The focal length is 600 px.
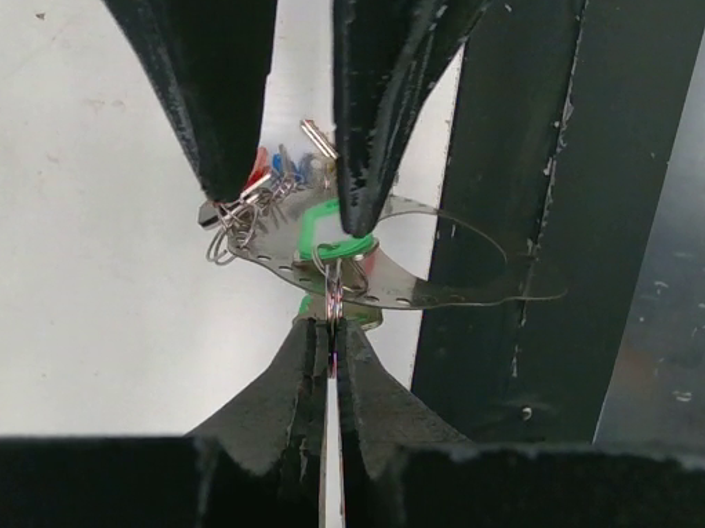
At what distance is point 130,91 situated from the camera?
0.340 meters

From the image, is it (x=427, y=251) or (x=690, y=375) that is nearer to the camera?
(x=427, y=251)

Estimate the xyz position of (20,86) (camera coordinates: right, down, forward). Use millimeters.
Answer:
(-193, -103, 340)

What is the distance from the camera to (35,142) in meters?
0.351

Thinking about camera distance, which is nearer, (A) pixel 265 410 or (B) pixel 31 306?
(A) pixel 265 410

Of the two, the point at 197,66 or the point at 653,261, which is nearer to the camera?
the point at 197,66

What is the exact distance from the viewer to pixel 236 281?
378 mm

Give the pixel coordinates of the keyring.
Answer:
(422, 295)

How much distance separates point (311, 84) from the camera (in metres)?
0.337

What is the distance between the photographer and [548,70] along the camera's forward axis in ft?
1.104

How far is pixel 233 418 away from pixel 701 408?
0.411 metres

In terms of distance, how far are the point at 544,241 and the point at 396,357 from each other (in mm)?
118

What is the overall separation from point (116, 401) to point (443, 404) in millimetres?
222

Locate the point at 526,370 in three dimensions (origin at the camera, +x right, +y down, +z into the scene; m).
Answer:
(0.113, 0.069, 0.394)

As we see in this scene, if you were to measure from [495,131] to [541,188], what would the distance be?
4.4 centimetres

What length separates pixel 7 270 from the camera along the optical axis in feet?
1.240

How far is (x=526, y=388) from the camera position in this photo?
39.8 centimetres

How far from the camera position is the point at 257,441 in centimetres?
7.6
